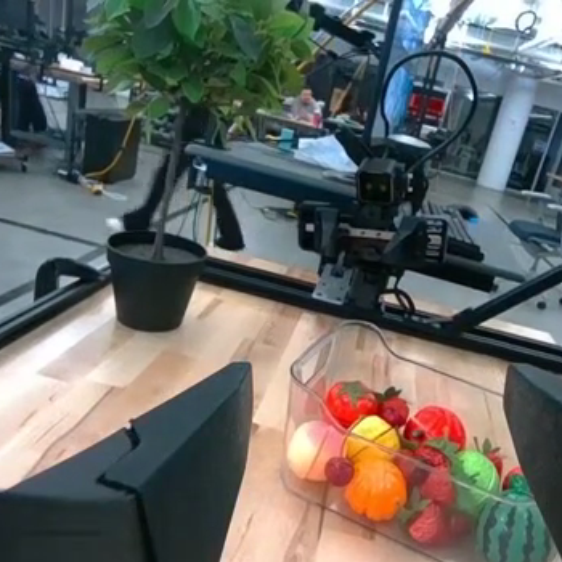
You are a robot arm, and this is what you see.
Operator: Calculate the end-effector-frame translation, excluding approach, that aligns the gripper with the green bumpy fruit near (513, 537). [millimetres]
Robot: The sideways and vertical offset from the gripper's axis to the green bumpy fruit near (513, 537) is 118 millimetres to the right and 236 millimetres down.
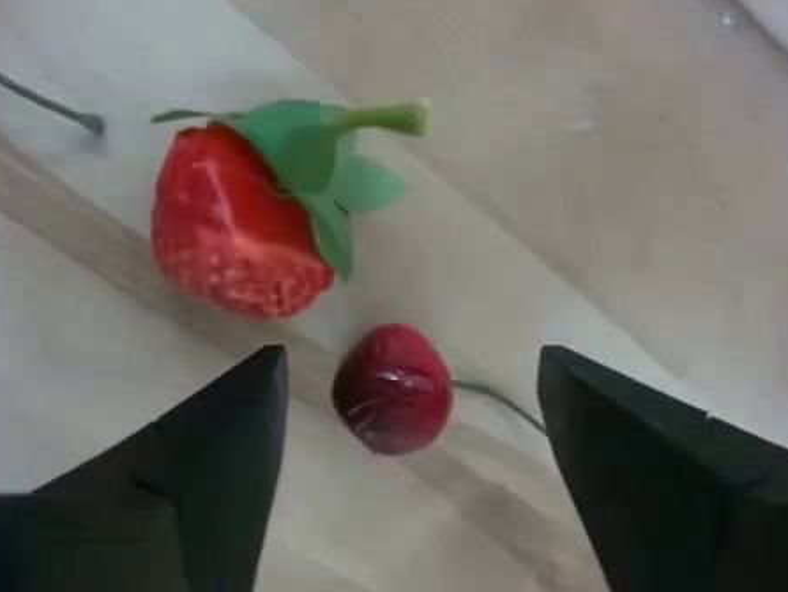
Operator: Calculate the end-effector-frame translation, excluding approach, that aligns the gripper with the small red toy strawberry near (267, 179). [millimetres]
Robot: The sideways and vertical offset from the gripper's axis to the small red toy strawberry near (267, 179) is 26 millimetres to the left and 39 millimetres up.
